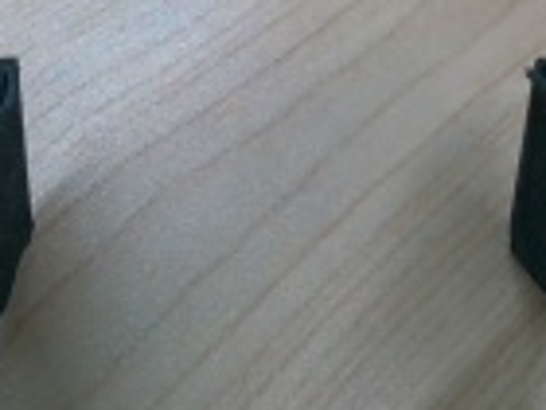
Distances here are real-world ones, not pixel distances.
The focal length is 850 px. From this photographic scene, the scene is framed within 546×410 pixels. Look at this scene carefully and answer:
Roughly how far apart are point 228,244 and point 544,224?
0.119 ft

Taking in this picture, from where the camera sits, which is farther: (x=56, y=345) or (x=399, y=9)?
(x=399, y=9)

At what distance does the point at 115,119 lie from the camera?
109mm

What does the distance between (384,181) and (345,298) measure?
1.6 cm

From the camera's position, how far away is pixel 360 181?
0.108 metres

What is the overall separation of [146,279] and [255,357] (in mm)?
16

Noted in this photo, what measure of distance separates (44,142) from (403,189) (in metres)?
0.046

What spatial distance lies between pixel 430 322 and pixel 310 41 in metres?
0.041

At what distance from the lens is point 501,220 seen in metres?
0.108

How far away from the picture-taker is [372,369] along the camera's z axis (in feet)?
0.327

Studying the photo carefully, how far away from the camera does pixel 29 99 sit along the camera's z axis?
11.0 centimetres

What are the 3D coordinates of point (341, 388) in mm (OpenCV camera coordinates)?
(8, 21, 99)

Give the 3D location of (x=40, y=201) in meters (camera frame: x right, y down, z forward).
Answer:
(-0.029, -0.001, 0.104)

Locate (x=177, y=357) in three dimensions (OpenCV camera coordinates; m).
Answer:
(-0.011, 0.017, 0.099)

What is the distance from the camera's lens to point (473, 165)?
11.1cm

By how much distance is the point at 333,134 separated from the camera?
0.363 feet

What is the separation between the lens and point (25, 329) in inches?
3.87

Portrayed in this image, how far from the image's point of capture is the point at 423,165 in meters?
0.110

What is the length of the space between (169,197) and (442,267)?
0.034 metres
